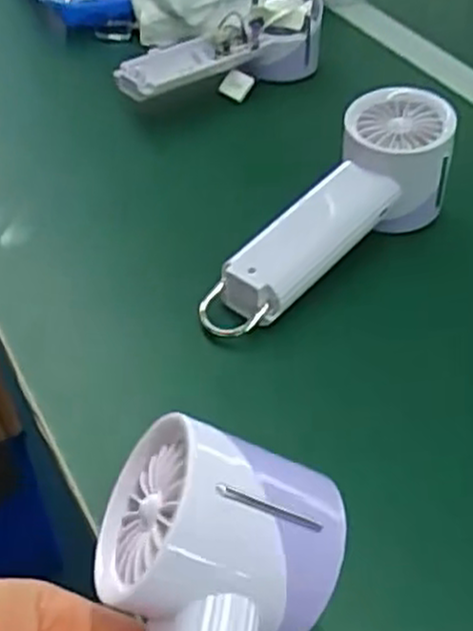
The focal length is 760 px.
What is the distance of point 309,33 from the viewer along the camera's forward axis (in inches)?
24.30

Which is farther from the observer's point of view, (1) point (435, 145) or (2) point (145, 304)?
(2) point (145, 304)

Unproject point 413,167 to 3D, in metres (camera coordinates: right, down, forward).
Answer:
(0.101, -0.082, 0.440)

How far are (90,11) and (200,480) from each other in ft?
1.878

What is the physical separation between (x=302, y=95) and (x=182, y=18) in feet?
0.391

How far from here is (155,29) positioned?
665 mm

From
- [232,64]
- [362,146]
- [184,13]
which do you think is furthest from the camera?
[184,13]

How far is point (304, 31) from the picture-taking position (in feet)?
2.016

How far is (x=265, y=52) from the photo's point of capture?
1.993 ft

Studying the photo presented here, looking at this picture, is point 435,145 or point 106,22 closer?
point 435,145

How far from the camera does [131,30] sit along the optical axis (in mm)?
685

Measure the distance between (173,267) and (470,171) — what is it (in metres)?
0.387

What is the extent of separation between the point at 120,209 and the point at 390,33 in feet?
1.024

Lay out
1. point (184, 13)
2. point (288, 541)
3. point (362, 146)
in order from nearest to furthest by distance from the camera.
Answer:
point (288, 541), point (362, 146), point (184, 13)

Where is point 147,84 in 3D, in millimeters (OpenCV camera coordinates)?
(-62, -160, 559)

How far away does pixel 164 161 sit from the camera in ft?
2.374

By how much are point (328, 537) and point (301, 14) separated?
1.587 ft

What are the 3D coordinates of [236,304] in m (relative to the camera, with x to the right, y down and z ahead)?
(0.001, -0.005, 0.413)

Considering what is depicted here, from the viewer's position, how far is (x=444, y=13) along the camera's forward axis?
3.908ft

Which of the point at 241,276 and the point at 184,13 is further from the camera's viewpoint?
the point at 184,13

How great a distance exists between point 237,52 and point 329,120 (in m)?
0.109

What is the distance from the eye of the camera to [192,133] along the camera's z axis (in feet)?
2.238

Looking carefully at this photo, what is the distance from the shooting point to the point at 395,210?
0.459 m
